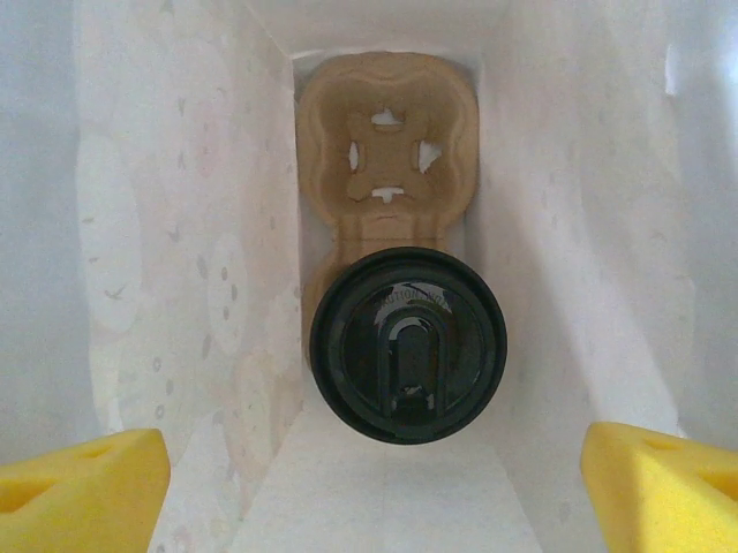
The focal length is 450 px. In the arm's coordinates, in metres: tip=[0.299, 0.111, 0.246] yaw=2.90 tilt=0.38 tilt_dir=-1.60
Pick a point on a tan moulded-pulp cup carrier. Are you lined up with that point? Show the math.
Tan moulded-pulp cup carrier: at (388, 149)
Spot straight below the gripper: (393, 344)
Offset right in the image ~ -0.006 m
Offset up in the image ~ 0.108 m
Image right, in the arm's axes = (cos(yaw), sin(yaw)) = (cos(2.90), sin(2.90)) = (-0.971, 0.239)
Image up, in the arm's axes = (-sin(yaw), cos(yaw)) = (-0.239, -0.971)
Move = offset right * image right + offset up * image up = -0.006 * (-0.971, 0.239) + 0.108 * (-0.239, -0.971) = (-0.020, -0.106) m
New position = tip + move = (0.299, 0.111) + (-0.020, -0.106) = (0.279, 0.005) m
Length of the move = sqrt((-0.020)**2 + (-0.106)**2) = 0.108 m
Lined up (within 0.02 m)? 0.108 >= 0.02, so no
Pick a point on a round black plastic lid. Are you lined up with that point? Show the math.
Round black plastic lid: at (408, 346)
Spot straight below the gripper: (393, 344)
Offset right in the image ~ 0.006 m
Offset up in the image ~ -0.001 m
Image right, in the arm's axes = (cos(yaw), sin(yaw)) = (cos(2.90), sin(2.90)) = (-0.971, 0.239)
Image up, in the arm's axes = (-sin(yaw), cos(yaw)) = (-0.239, -0.971)
Move = offset right * image right + offset up * image up = 0.006 * (-0.971, 0.239) + (-0.001) * (-0.239, -0.971) = (-0.006, 0.002) m
New position = tip + move = (0.299, 0.111) + (-0.006, 0.002) = (0.293, 0.113) m
Length of the move = sqrt((-0.006)**2 + 0.002**2) = 0.006 m
Lined up (within 0.02 m)? 0.006 < 0.02, so yes
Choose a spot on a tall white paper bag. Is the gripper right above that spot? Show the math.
Tall white paper bag: at (174, 288)
Spot straight below the gripper: (393, 344)
Offset right in the image ~ -0.065 m
Offset up in the image ~ 0.030 m
Image right, in the arm's axes = (cos(yaw), sin(yaw)) = (cos(2.90), sin(2.90)) = (-0.971, 0.239)
Image up, in the arm's axes = (-sin(yaw), cos(yaw)) = (-0.239, -0.971)
Move = offset right * image right + offset up * image up = -0.065 * (-0.971, 0.239) + 0.030 * (-0.239, -0.971) = (0.056, -0.045) m
New position = tip + move = (0.299, 0.111) + (0.056, -0.045) = (0.355, 0.066) m
Length of the move = sqrt(0.056**2 + (-0.045)**2) = 0.072 m
Lined up (within 0.02 m)? 0.072 >= 0.02, so no
